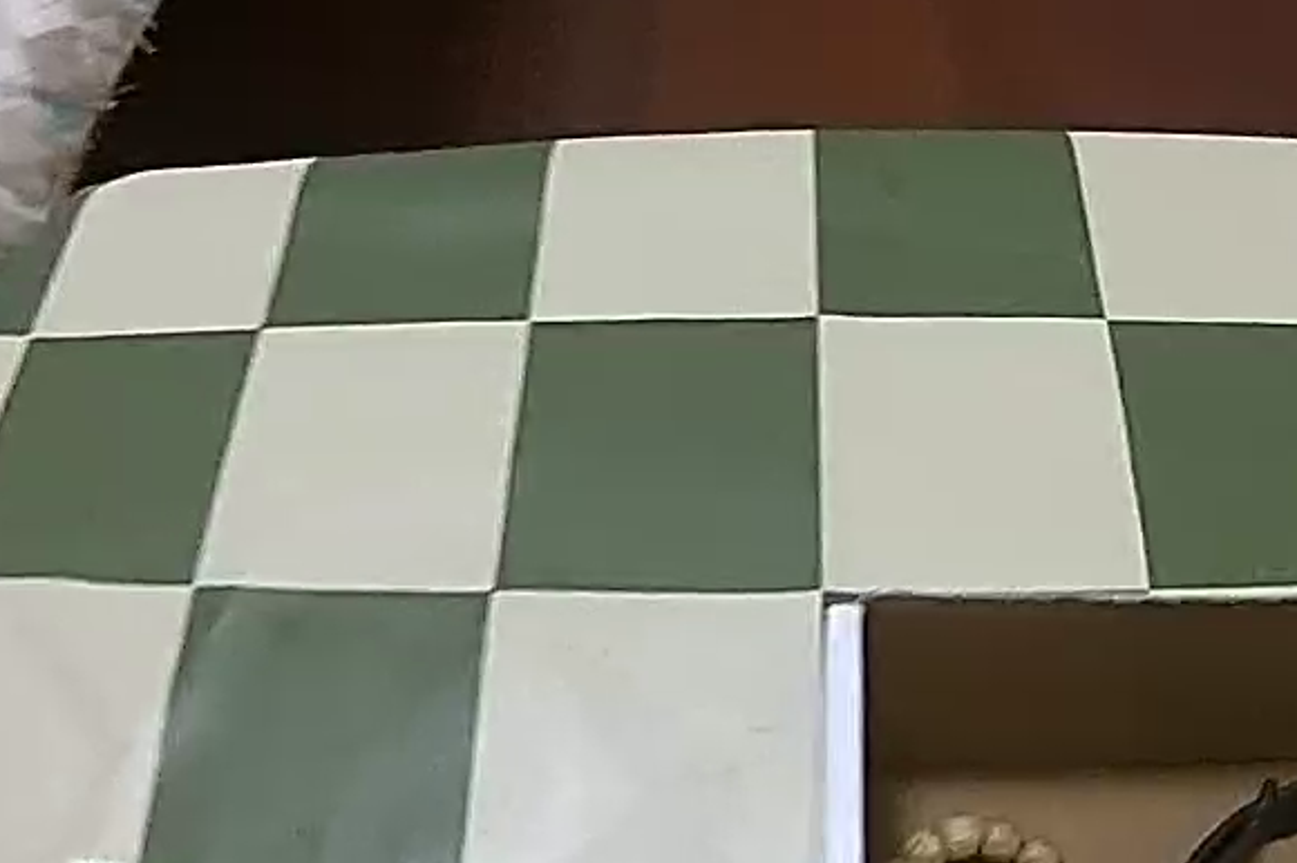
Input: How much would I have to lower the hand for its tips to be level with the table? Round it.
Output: about 14 centimetres
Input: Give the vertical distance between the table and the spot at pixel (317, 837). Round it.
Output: about 0 centimetres
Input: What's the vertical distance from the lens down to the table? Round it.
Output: about 27 centimetres
